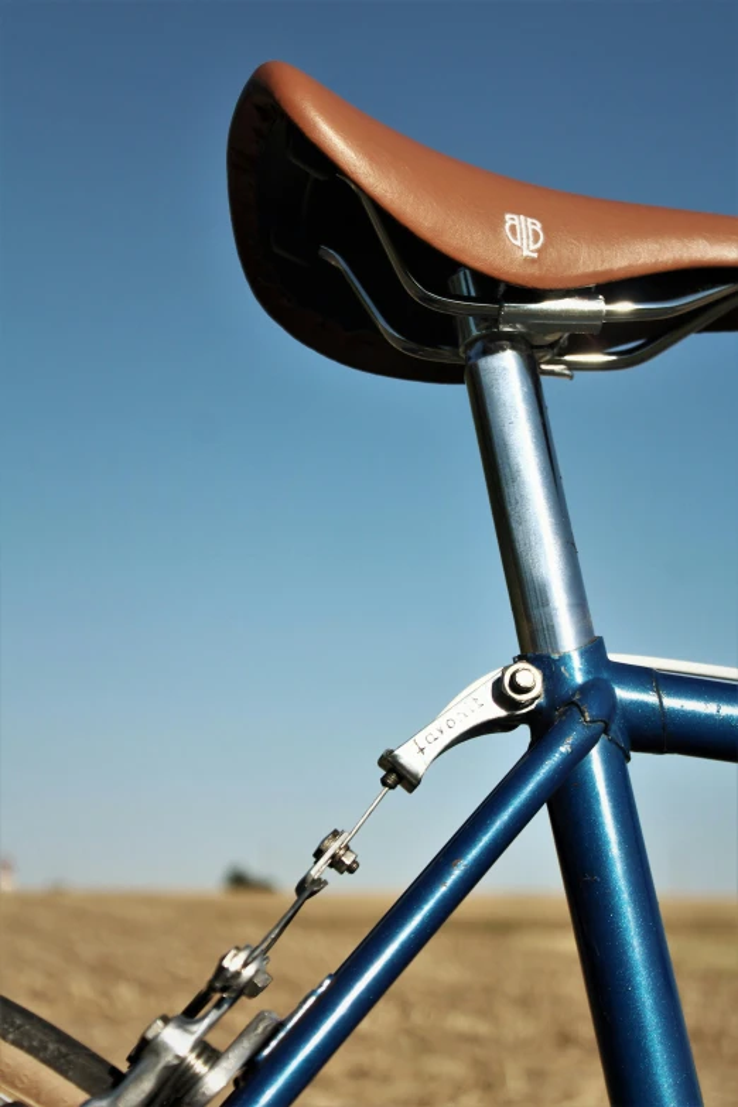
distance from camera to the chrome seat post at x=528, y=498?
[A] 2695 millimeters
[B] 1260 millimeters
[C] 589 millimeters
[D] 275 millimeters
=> [C] 589 millimeters
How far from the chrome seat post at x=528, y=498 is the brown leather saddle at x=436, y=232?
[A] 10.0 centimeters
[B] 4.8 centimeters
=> [A] 10.0 centimeters
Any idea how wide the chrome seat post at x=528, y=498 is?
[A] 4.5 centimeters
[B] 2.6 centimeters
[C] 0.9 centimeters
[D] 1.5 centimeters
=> [B] 2.6 centimeters
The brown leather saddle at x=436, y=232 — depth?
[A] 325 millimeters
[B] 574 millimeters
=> [B] 574 millimeters
